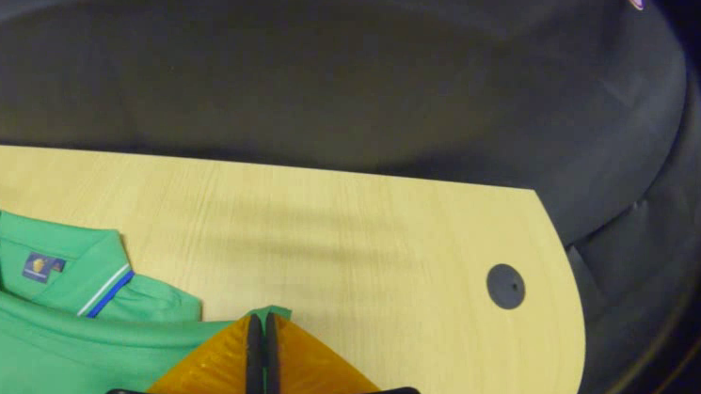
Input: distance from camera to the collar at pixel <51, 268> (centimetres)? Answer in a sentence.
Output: Along the camera's viewing axis, the collar at pixel <51, 268> is 13.9 centimetres out.
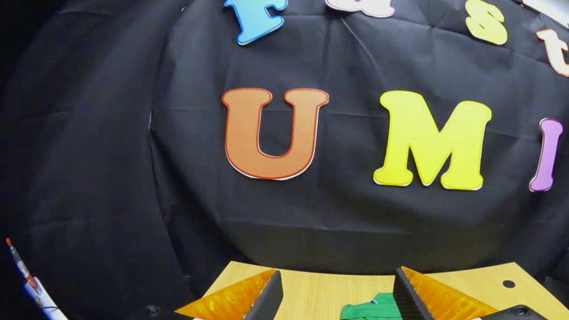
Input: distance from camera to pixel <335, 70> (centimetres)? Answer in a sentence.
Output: Along the camera's viewing axis, pixel <335, 70> is 61.7 centimetres out.
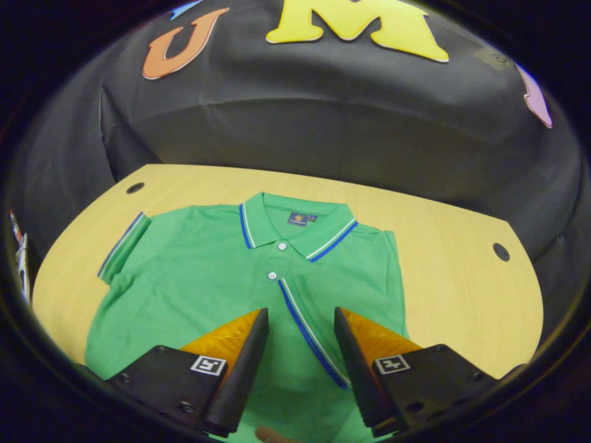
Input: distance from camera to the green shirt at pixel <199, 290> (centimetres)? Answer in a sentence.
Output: Along the camera's viewing axis, the green shirt at pixel <199, 290> is 18.6 centimetres out.
